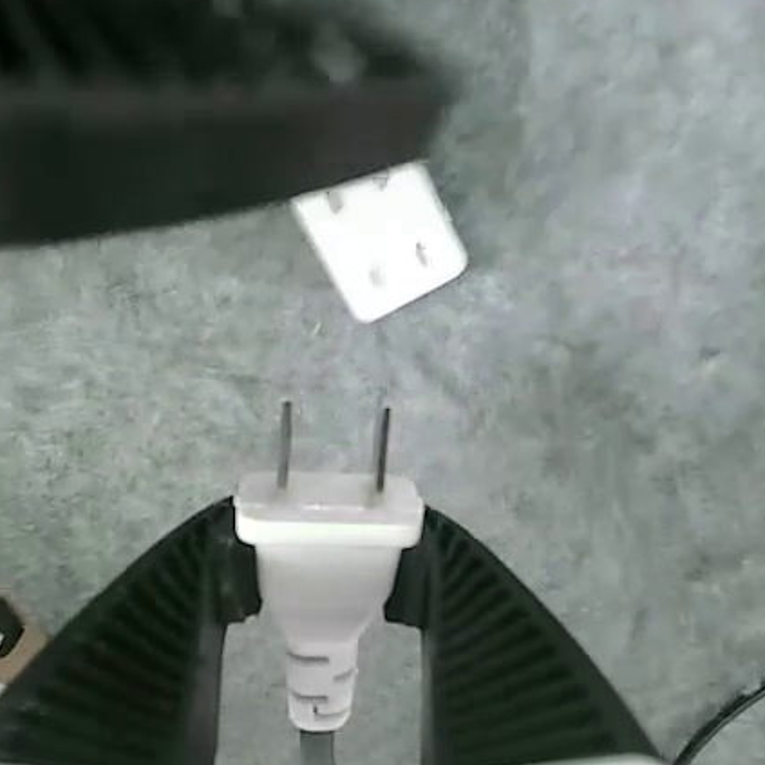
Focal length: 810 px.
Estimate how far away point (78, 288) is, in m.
0.212
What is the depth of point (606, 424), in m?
0.234
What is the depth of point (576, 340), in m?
0.224
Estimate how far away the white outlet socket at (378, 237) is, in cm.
19.3
